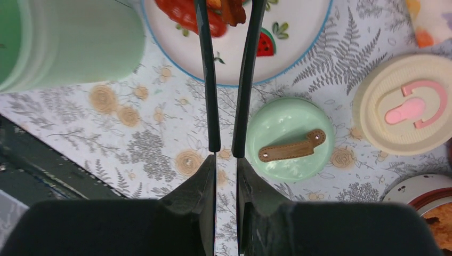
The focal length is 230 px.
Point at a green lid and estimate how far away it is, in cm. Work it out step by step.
Position in the image: (281, 124)
Edge pixels: (290, 97), (290, 181)
Apparent size = 181 - 97 = 84 px
Physical size ≈ 10.6 cm
Depth = focal length * physical size / apparent size = 230 * 10.6 / 84 = 29.0 cm
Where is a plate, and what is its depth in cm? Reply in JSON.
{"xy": [296, 18], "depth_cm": 25.3}
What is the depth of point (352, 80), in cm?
27.4
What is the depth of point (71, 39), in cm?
17.2
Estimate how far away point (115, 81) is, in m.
0.304
